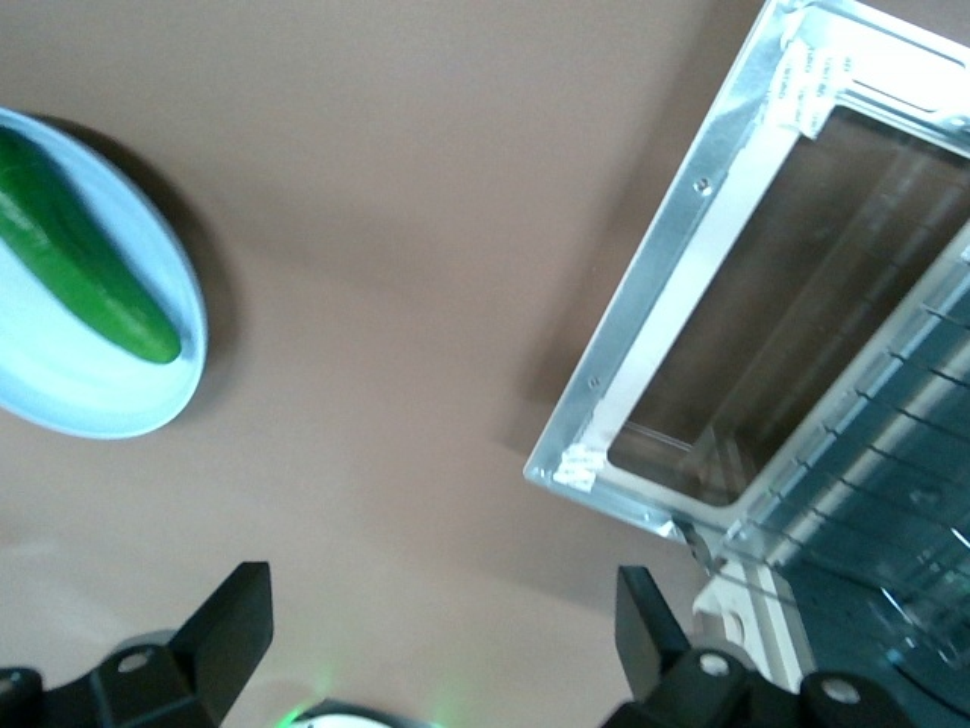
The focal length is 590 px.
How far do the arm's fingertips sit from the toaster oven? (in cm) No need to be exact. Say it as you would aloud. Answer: twenty-eight centimetres
